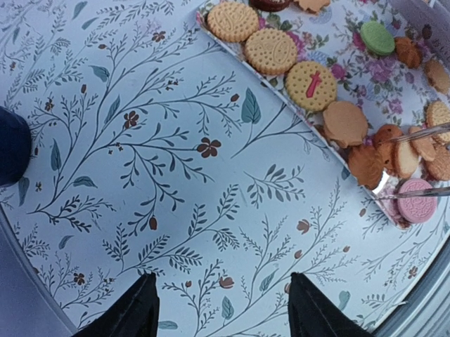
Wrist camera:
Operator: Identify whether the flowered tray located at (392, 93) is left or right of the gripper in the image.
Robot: right
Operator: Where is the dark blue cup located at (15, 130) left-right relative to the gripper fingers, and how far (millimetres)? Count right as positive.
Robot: -207
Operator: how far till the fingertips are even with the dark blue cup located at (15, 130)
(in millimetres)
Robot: 109
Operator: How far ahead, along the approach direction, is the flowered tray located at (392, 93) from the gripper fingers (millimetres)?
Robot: 150
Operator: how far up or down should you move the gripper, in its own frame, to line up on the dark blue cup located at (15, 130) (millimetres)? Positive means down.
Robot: -44
